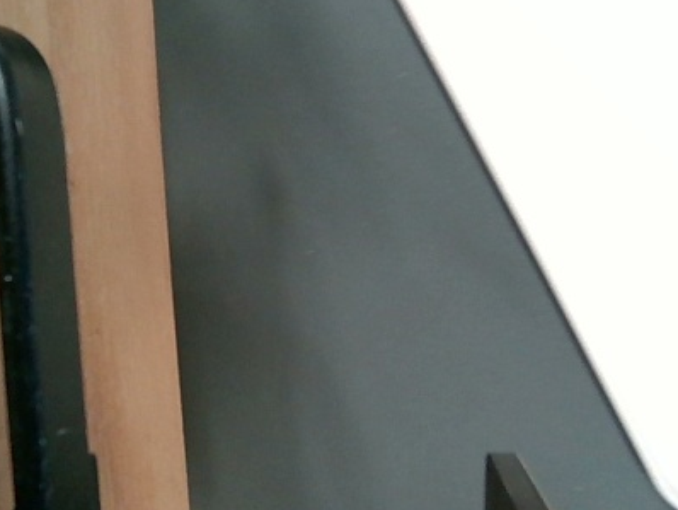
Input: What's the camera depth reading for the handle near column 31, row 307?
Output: Maybe 10.8 cm.
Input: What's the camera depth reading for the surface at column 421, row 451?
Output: Maybe 36.7 cm.
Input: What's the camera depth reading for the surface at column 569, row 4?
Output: Maybe 32.6 cm.
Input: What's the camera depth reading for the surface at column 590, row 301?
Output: Maybe 33.6 cm.
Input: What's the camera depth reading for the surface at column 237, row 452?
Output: Maybe 39.6 cm.
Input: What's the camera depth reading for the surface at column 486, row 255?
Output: Maybe 34.9 cm.
